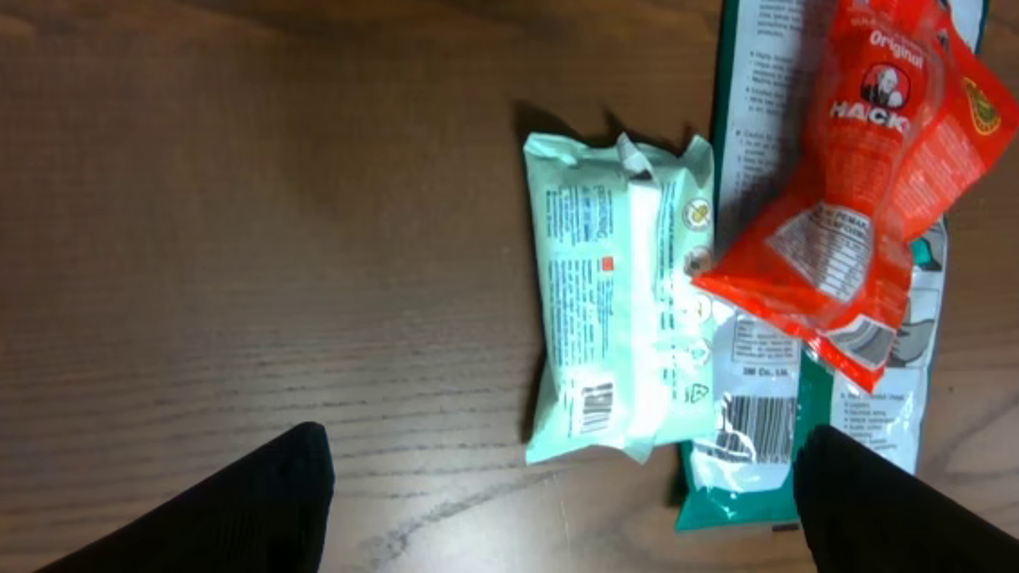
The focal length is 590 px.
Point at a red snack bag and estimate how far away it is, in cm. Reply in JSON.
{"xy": [913, 114], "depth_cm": 21.2}
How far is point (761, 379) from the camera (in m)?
0.261
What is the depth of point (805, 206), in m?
0.225
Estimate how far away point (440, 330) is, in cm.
23.4
